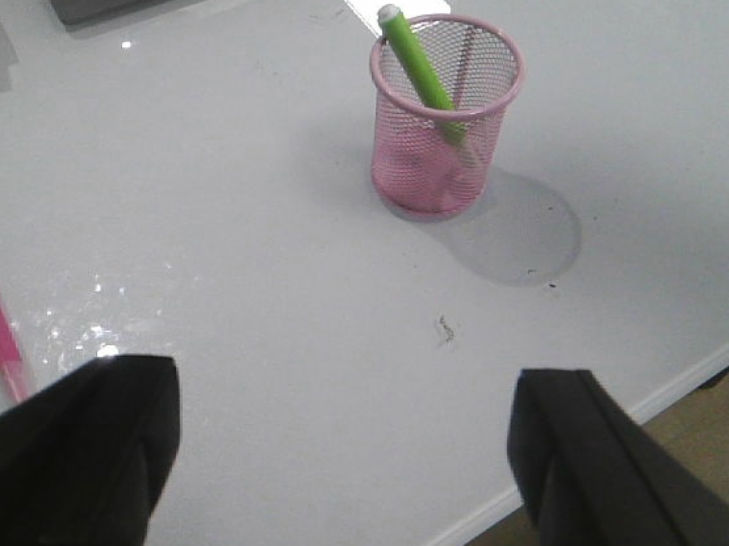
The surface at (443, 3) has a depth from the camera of 56.0 cm.
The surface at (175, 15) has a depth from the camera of 54.7 cm.
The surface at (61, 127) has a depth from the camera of 47.5 cm.
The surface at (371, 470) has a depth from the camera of 34.7 cm.
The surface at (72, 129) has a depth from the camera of 47.5 cm.
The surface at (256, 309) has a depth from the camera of 39.7 cm.
